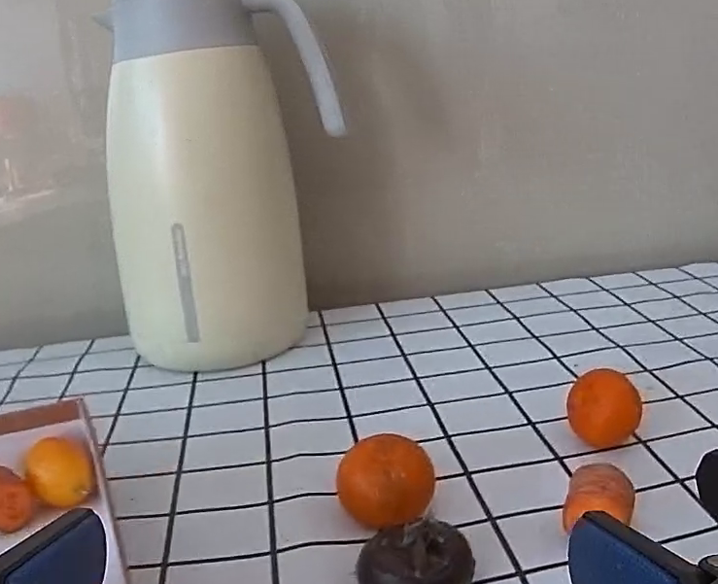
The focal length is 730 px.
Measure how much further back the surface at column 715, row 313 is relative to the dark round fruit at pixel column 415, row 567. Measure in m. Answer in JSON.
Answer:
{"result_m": 0.277}
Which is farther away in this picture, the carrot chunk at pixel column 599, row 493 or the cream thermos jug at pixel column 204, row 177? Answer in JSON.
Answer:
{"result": "cream thermos jug"}
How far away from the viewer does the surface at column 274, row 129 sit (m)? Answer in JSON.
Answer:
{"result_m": 0.489}
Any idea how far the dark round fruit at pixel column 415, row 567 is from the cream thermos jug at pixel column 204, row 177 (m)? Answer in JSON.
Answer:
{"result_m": 0.301}
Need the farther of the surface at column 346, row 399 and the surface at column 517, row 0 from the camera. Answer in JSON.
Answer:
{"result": "surface at column 517, row 0"}
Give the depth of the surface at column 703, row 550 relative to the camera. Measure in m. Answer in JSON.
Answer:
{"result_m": 0.254}
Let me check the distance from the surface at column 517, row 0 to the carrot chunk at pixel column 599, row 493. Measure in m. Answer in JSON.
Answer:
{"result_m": 0.463}
